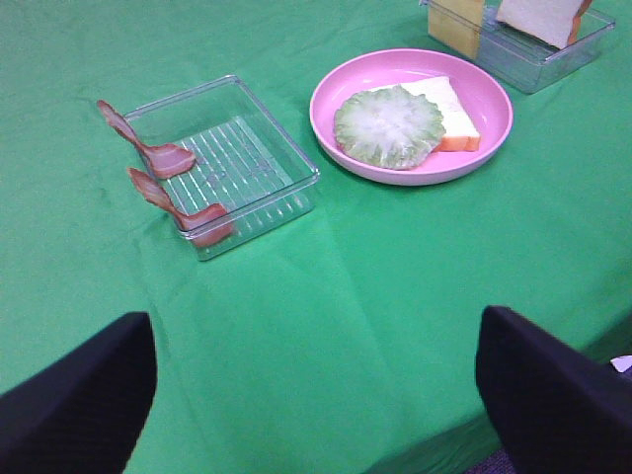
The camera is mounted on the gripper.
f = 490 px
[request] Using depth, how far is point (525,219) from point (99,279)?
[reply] As the crow flies, point (525,219) to point (99,279) is 38.6 centimetres.
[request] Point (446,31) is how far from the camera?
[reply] From the viewpoint of this photo, point (446,31) is 62.1 centimetres away.
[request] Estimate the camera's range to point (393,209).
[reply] The camera sees point (393,209) at a depth of 46.3 centimetres.
